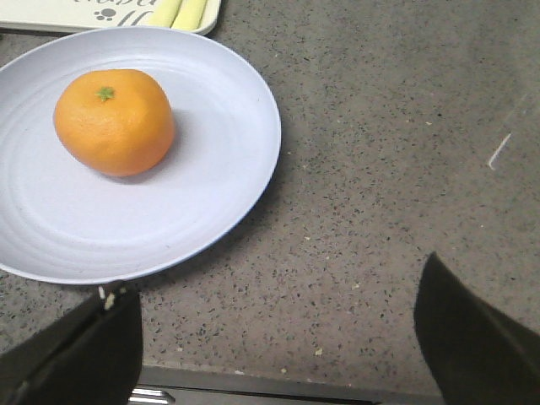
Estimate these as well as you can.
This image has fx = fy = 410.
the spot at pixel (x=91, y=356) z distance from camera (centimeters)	8.9
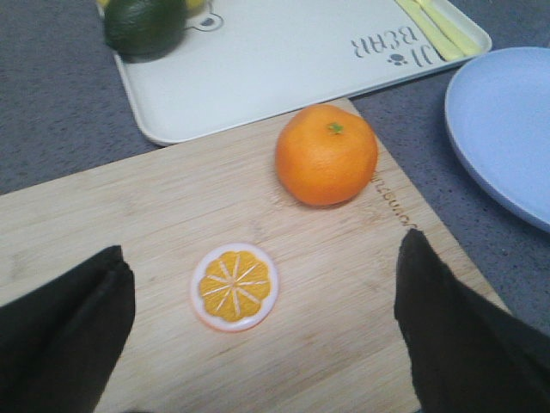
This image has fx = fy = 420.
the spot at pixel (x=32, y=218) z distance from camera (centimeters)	29.7
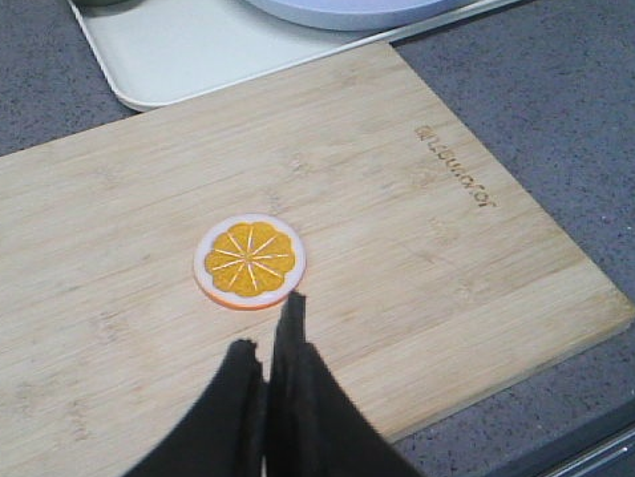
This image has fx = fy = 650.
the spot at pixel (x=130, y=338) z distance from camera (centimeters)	30.5
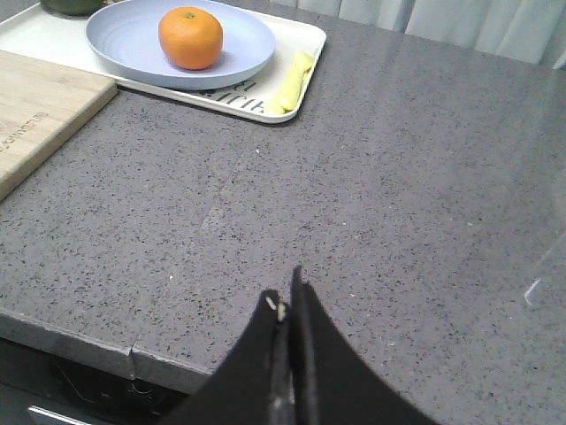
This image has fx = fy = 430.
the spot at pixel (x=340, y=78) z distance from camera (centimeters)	56.8
